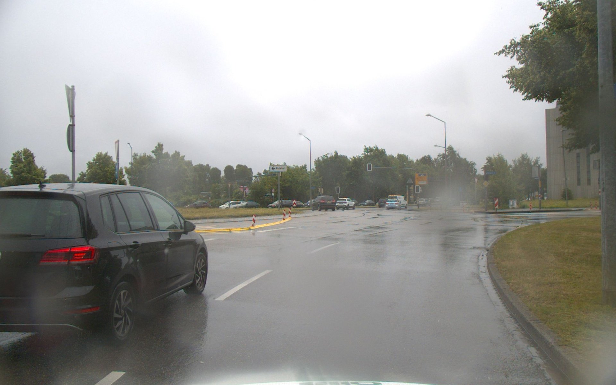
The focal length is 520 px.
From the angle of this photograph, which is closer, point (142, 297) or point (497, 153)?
point (142, 297)

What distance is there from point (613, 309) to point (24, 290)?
6383 millimetres

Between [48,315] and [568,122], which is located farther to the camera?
[568,122]

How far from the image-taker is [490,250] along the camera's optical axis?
13.0 meters

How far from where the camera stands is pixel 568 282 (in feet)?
27.2

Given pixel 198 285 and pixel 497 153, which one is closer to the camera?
pixel 198 285

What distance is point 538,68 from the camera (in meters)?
12.2

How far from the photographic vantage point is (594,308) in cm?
641

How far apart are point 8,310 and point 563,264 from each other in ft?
31.7

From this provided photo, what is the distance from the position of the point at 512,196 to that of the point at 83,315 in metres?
61.8

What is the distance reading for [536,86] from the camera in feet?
41.9

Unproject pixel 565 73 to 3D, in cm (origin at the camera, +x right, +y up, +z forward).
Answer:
(562, 246, 1154)

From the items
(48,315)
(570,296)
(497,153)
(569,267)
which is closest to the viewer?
(48,315)

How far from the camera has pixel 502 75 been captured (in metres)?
13.7

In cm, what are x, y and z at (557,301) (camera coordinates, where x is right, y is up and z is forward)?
(323, -141, 684)

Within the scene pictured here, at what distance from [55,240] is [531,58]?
11050mm

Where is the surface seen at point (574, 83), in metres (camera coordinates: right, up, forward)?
(6.81, 2.63, 13.49)

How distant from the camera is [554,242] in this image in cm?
1450

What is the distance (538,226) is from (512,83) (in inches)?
371

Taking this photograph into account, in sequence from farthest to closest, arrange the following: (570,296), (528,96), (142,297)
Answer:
(528,96)
(570,296)
(142,297)

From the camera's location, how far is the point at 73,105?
11576 mm

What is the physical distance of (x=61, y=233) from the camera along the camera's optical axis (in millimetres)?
4359

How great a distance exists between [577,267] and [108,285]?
29.0 ft
